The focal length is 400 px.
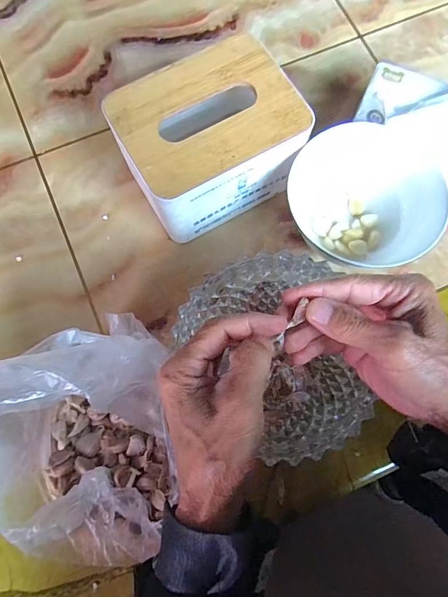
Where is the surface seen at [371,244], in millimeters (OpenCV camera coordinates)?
(145, -52, 394)

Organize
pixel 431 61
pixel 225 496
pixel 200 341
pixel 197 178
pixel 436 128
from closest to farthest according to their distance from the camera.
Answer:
pixel 225 496
pixel 200 341
pixel 197 178
pixel 436 128
pixel 431 61

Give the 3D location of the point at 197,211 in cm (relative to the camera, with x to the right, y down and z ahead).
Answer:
(-2.5, -7.9, 36.9)

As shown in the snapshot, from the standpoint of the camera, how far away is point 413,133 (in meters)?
0.386

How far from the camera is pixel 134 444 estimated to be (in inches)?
13.63

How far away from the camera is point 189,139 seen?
343 millimetres

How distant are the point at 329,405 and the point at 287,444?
0.053 metres

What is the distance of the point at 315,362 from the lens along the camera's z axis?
37.1cm

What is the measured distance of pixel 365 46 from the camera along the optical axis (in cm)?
49.4

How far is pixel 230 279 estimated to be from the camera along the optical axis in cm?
38.9

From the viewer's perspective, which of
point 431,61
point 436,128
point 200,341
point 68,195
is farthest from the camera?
point 431,61

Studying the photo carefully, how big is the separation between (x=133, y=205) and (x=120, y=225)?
25 mm

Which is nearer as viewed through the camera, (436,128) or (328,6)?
(436,128)

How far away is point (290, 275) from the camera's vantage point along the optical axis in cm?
38.9

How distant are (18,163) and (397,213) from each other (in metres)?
0.402

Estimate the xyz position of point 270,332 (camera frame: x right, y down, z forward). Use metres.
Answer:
(0.032, 0.024, 0.269)

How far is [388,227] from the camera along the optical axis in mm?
389

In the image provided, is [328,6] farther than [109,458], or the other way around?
[328,6]

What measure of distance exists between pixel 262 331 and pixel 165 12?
451mm

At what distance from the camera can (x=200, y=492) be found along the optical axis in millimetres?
231

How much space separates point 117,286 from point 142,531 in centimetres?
22.4

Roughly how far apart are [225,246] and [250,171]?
8.6 cm

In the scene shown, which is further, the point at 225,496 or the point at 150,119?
the point at 150,119
